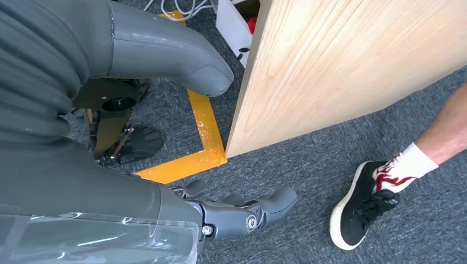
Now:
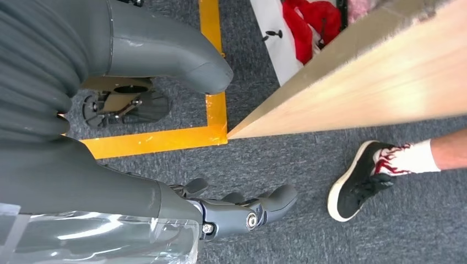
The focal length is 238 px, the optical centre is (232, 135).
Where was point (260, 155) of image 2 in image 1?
[263, 167]
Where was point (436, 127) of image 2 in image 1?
[423, 103]
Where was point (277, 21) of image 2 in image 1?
[247, 39]
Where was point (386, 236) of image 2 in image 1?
[415, 222]
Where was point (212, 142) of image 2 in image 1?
[212, 164]
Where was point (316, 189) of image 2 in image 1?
[328, 189]
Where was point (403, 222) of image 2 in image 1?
[427, 203]
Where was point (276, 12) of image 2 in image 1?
[244, 32]
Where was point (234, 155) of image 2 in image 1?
[237, 173]
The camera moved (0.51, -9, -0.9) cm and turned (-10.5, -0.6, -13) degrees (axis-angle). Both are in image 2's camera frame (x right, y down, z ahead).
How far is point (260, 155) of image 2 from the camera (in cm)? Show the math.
Same point in image 1: (263, 167)
Lens distortion: small
With the camera's turn undone = (263, 167) rotated by (10.5, 0.6, 13) degrees = (262, 130)
Disparity in y = 130 - 155 = -25 px
Pixels from centre = 130 - 135 = -5 px
Depth = (focal length * move down - pixels from centre * move ahead) / disparity = (238 * (-9) - (-5) * (-0.9)) / (-25) = (-2142 - 4.5) / (-25) = -2146.5 / (-25) = 85.9 cm
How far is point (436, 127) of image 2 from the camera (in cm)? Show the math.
Same point in image 1: (423, 103)
Lens distortion: small
With the camera's turn undone = (423, 103) rotated by (10.5, 0.6, 13) degrees = (439, 104)
Disparity in y = 104 - 127 = -23 px
Pixels from centre = 104 - 135 = -31 px
Depth = (focal length * move down - pixels from centre * move ahead) / disparity = (238 * (-9) - (-31) * (-0.9)) / (-23) = (-2142 - 27.9) / (-23) = -2169.9 / (-23) = 94.3 cm
